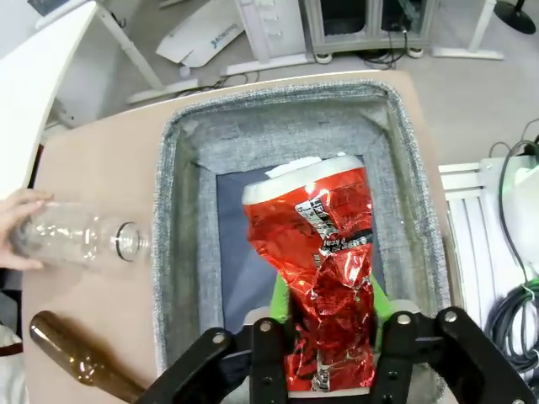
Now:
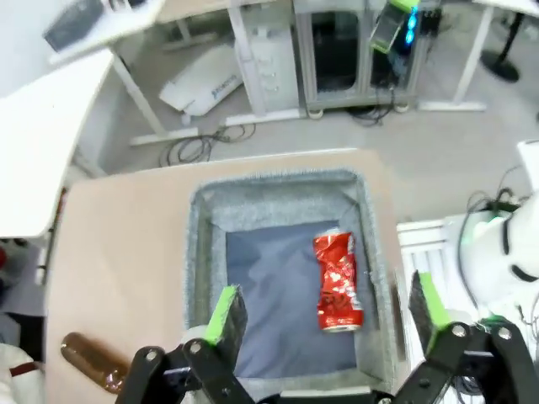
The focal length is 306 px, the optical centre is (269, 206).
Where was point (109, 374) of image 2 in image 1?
[81, 361]
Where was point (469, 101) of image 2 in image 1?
[486, 49]
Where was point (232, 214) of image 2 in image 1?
[224, 150]
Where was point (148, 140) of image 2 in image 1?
[146, 96]
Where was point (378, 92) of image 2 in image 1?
[390, 35]
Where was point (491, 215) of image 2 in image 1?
[532, 160]
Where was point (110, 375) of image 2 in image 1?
[82, 364]
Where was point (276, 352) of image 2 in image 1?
hidden
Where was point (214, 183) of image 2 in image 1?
[195, 107]
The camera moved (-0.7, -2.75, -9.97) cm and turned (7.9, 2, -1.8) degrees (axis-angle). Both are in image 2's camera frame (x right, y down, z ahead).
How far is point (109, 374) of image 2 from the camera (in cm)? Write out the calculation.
Match in image 1: (81, 361)
Lens distortion: too large to triangulate
Depth ≈ 33.0 cm
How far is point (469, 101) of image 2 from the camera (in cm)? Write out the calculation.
Match in image 1: (486, 49)
Lens distortion: too large to triangulate
Depth ≈ 147.3 cm
